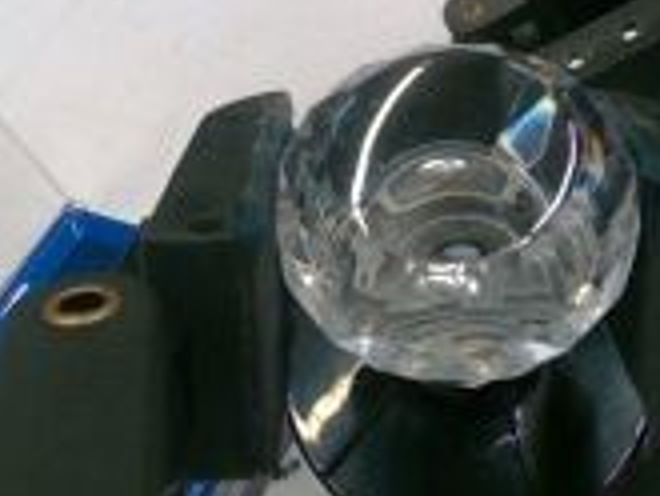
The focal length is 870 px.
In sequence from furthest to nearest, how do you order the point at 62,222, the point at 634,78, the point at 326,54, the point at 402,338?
the point at 326,54
the point at 62,222
the point at 634,78
the point at 402,338

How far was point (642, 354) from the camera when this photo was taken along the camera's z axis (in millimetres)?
95

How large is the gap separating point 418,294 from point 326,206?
14 mm

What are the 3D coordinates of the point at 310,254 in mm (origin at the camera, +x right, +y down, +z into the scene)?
(-2, 1, 90)

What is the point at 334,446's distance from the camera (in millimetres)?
105

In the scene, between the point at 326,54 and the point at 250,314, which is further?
the point at 326,54

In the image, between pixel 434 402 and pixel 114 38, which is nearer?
pixel 434 402

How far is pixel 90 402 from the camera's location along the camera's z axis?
6.7 cm

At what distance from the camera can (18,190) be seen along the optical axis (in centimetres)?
27.4

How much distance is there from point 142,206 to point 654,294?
22.3 cm

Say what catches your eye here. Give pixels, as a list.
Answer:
- crystal ball (458, 234)

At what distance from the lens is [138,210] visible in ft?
0.952

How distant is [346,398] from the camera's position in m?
0.106

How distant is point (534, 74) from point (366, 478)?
0.165ft

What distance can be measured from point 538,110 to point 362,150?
0.019m

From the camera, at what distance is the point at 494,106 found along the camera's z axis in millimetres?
90

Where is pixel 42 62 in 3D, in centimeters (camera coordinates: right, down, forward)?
(-11.1, -7.2, 34.4)

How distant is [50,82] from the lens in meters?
0.336
